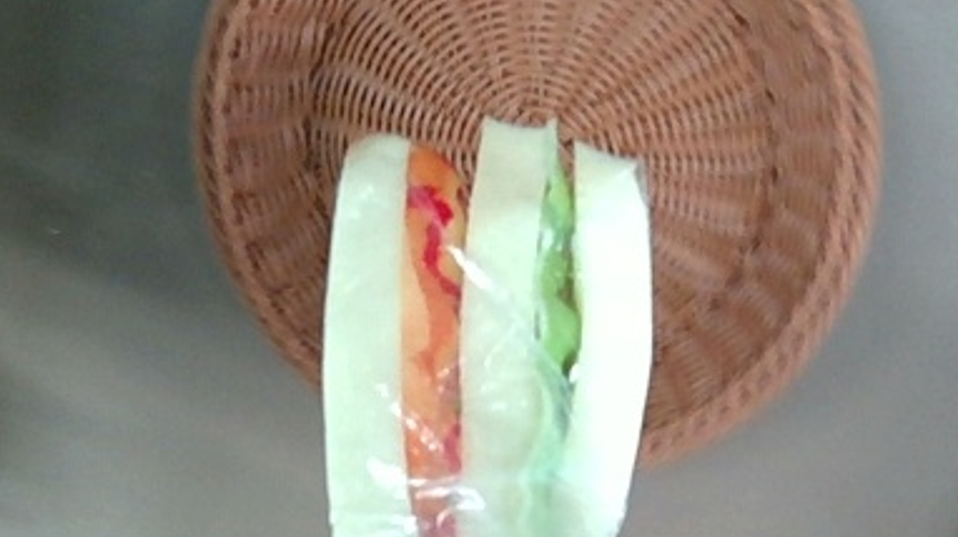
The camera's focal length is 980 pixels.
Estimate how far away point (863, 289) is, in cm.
47.3
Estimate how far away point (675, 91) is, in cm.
42.9
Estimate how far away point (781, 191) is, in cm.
43.7
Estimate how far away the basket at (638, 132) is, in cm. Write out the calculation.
Physical span: about 28.5 cm
Endpoints: (209, 28), (876, 191)
Apparent span = sqrt((876 - 209)^2 + (191 - 28)^2) = 687 px
Distance from the camera = focal length * physical span / apparent span = 980 * 28.5 / 687 = 40.7 cm
